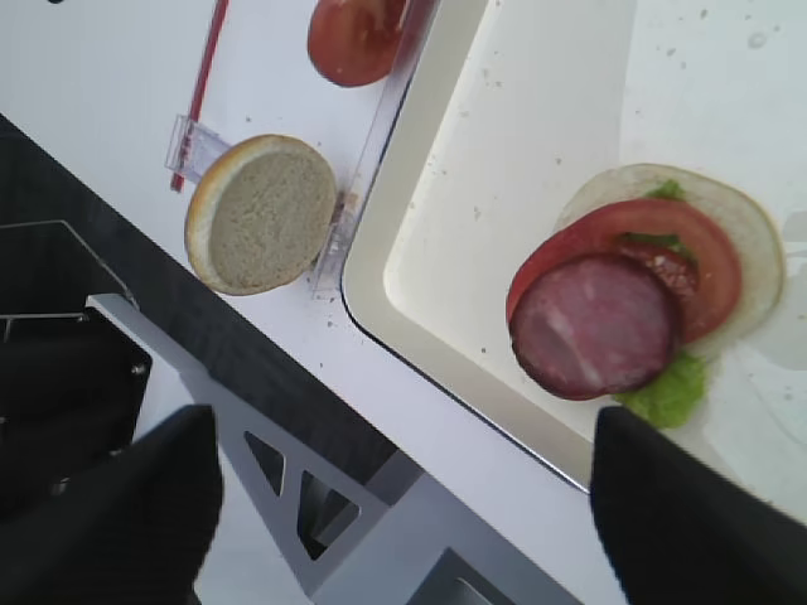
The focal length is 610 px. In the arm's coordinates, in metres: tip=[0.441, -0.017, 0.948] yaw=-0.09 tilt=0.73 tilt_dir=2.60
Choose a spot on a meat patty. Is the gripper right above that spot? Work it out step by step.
Meat patty: at (593, 325)
Spot straight below the gripper: (630, 354)
Error right in the picture ≈ -0.014 m
Error up in the picture ≈ 0.009 m
Picture right, in the arm's axes = (cos(yaw), sin(yaw)) = (cos(-0.09), sin(-0.09)) = (0.996, -0.090)
Picture up, in the arm's axes = (-sin(yaw), cos(yaw)) = (0.090, 0.996)
Move = error right × picture right + error up × picture up = -0.014 × (0.996, -0.090) + 0.009 × (0.090, 0.996) = (-0.013, 0.010) m
Goal = tip + move = (0.441, -0.017) + (-0.013, 0.010) = (0.428, -0.007) m
Distance to move = √((-0.013)² + 0.010²) = 0.016 m
Lined up (within 0.02 m)? 0.016 < 0.02, so yes
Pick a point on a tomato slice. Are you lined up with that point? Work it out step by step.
Tomato slice: at (687, 259)
Spot straight below the gripper: (630, 354)
Error right in the picture ≈ 0.013 m
Error up in the picture ≈ 0.034 m
Picture right, in the arm's axes = (cos(yaw), sin(yaw)) = (cos(-0.09), sin(-0.09)) = (0.996, -0.090)
Picture up, in the arm's axes = (-sin(yaw), cos(yaw)) = (0.090, 0.996)
Move = error right × picture right + error up × picture up = 0.013 × (0.996, -0.090) + 0.034 × (0.090, 0.996) = (0.016, 0.033) m
Goal = tip + move = (0.441, -0.017) + (0.016, 0.033) = (0.457, 0.016) m
Distance to move = √(0.016² + 0.033²) = 0.037 m
Lined up (within 0.02 m)? 0.037 ≥ 0.02, so no
